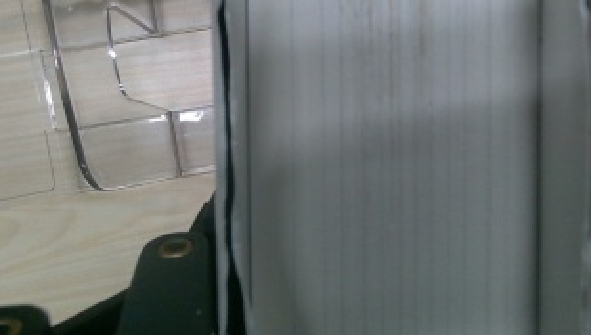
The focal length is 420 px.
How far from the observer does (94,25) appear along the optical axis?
11.31 inches

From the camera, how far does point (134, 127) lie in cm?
29.3

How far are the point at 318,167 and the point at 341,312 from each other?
2.3 cm

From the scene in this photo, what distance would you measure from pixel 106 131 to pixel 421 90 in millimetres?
278

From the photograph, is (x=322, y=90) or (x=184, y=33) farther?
(x=184, y=33)

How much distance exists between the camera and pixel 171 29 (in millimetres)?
286

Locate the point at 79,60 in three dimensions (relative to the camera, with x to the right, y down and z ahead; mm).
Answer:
(-150, -75, 290)

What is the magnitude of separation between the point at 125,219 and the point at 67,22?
0.14 m

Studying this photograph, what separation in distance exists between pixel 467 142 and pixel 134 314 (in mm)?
55

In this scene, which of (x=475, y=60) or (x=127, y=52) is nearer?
(x=475, y=60)

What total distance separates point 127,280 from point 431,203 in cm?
28.8

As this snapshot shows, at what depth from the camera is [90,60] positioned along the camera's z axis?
0.29 metres

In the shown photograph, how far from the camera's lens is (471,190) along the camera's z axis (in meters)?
0.06

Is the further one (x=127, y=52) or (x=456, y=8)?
(x=127, y=52)

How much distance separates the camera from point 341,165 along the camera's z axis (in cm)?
6.3

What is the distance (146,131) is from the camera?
0.29 metres

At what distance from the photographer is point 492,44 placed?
0.196ft

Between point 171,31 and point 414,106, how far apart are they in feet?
0.86

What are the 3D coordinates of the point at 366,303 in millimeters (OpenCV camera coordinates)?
(11, 21, 65)

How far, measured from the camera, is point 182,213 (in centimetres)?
29.8

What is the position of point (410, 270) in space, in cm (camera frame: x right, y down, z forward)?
(1.8, 1.6, 6.4)
